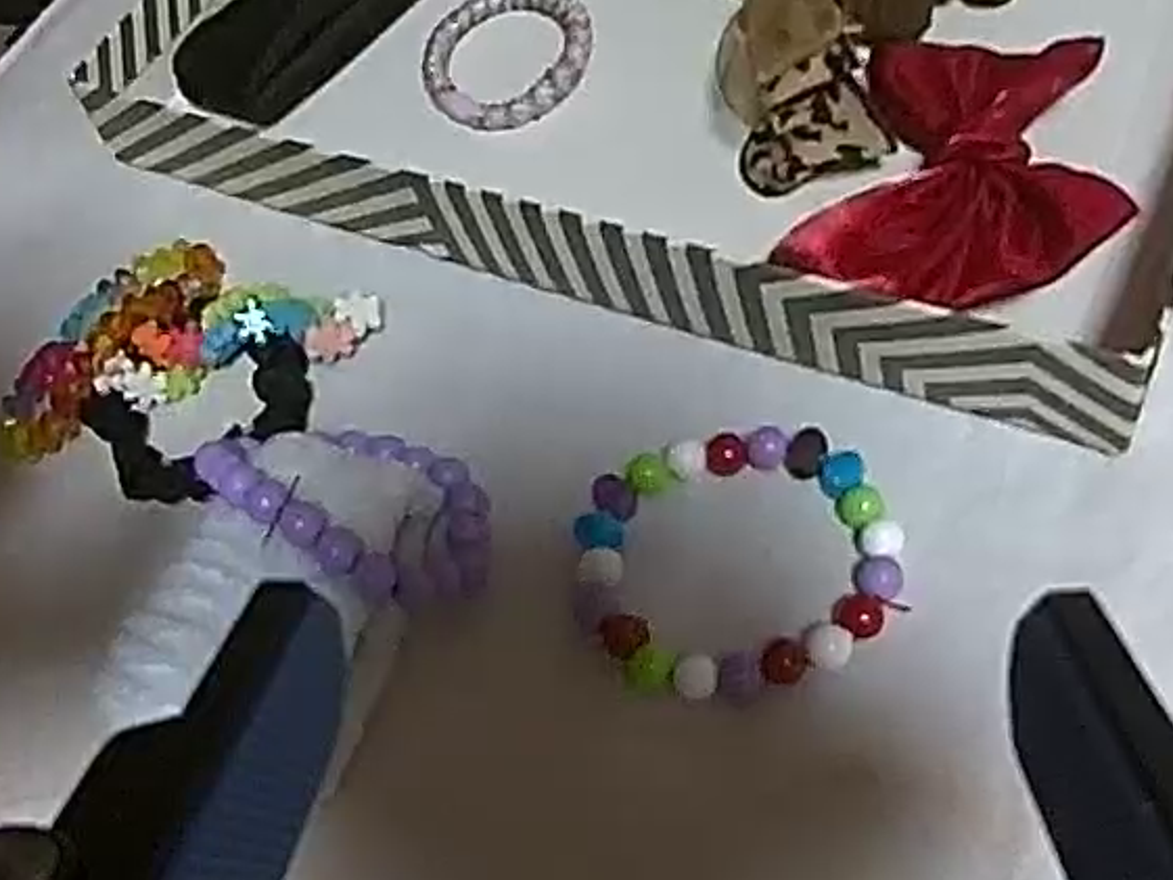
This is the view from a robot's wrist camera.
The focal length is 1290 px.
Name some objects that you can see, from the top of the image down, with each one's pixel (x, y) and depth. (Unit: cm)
- red bow hair clip: [983, 222]; 29.3 cm
- colorful beaded bracelet: [157, 329]; 32.5 cm
- purple beaded bracelet: [440, 552]; 27.1 cm
- white glove: [159, 653]; 23.7 cm
- colorful beaded bracelet: [649, 665]; 25.2 cm

